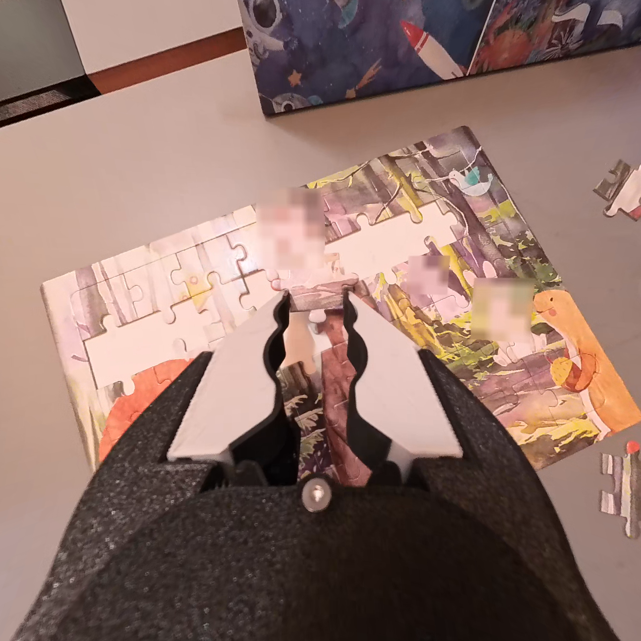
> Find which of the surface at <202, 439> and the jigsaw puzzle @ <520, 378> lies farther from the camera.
In terms of distance to the camera, between the surface at <202, 439> and the jigsaw puzzle @ <520, 378> the larger belongs to the jigsaw puzzle @ <520, 378>.
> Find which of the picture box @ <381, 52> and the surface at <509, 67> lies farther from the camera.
In terms of distance to the camera, between the picture box @ <381, 52> and the surface at <509, 67> the larger belongs to the surface at <509, 67>.
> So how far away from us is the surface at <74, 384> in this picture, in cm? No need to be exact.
The surface at <74, 384> is at a depth of 16 centimeters.
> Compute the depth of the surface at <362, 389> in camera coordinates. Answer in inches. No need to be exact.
Relative to the camera, the surface at <362, 389> sits at a depth of 3 inches.
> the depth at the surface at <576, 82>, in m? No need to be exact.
Looking through the camera, the surface at <576, 82> is about 0.20 meters away.
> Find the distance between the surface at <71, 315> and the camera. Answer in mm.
The range from the camera to the surface at <71, 315> is 164 millimeters.
